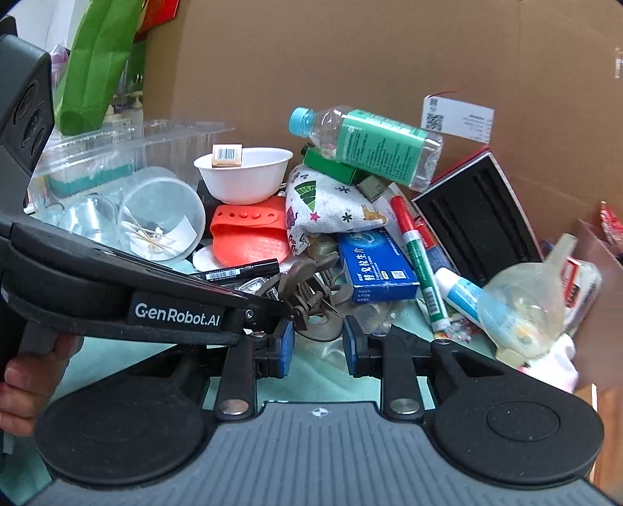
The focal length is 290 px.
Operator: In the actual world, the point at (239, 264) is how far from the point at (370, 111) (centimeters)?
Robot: 22.9 centimeters
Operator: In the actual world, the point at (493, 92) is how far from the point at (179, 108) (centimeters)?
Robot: 49.8 centimeters
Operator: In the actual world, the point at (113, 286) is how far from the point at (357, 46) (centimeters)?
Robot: 35.1 centimeters
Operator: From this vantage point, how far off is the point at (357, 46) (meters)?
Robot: 0.282 meters
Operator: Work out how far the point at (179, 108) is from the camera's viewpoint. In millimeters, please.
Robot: 442 millimeters
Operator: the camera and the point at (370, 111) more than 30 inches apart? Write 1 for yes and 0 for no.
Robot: 0
